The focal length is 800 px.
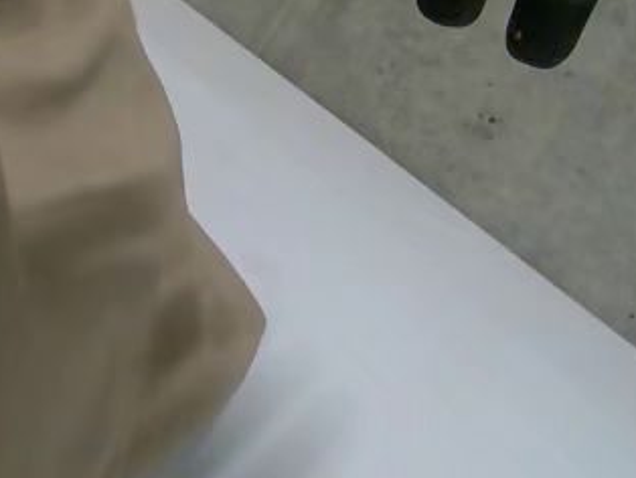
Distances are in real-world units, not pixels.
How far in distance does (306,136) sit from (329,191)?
8.0 centimetres

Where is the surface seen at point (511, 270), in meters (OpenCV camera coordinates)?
(0.148, 0.025, 0.647)

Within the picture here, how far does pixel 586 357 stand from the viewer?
1.938 feet

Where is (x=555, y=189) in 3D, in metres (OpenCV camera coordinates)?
(0.190, -0.040, 0.681)

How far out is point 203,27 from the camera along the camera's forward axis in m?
0.723

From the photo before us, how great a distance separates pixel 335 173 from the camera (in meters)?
0.612

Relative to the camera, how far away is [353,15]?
27.88 inches

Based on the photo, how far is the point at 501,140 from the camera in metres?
0.688

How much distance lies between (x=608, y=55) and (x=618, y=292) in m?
0.188

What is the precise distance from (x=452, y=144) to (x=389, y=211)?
0.130m

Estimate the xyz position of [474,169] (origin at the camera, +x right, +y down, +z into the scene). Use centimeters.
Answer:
(13.0, -5.9, 70.0)

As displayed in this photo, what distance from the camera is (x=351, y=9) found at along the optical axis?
70.8 cm

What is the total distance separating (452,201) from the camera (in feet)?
2.328

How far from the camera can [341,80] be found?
0.724m

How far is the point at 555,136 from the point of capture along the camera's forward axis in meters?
0.673
